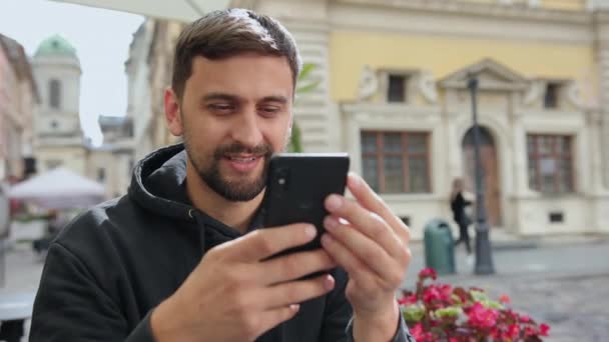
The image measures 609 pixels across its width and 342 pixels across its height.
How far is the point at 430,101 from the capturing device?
51.7 feet

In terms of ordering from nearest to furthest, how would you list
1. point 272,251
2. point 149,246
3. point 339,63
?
point 272,251
point 149,246
point 339,63

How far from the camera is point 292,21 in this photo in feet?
46.5

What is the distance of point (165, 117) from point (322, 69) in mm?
13217

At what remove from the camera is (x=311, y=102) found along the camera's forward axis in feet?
47.0

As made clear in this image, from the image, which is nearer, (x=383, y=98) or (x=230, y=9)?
(x=230, y=9)

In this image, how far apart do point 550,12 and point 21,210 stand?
28.9m

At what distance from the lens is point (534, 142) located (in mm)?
16812

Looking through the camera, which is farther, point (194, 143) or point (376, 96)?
point (376, 96)

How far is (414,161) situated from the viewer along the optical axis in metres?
15.9

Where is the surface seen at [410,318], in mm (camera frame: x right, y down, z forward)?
(547, 765, 2865)

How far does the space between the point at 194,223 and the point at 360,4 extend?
1476cm

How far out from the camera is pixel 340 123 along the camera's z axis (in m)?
14.9

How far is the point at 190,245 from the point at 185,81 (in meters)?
0.42

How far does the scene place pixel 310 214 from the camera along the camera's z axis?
0.99m

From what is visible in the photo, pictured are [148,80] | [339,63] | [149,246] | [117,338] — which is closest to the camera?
[117,338]

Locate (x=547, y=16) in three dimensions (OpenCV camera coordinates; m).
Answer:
(7.35, -4.68, 16.73)

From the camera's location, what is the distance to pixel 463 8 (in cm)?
1602

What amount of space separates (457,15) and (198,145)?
1619cm

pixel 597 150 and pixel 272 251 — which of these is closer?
pixel 272 251

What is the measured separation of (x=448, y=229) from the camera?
10047mm

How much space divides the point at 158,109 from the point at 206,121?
3372cm

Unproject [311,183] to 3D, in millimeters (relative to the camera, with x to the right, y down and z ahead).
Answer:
(12, 22, 994)
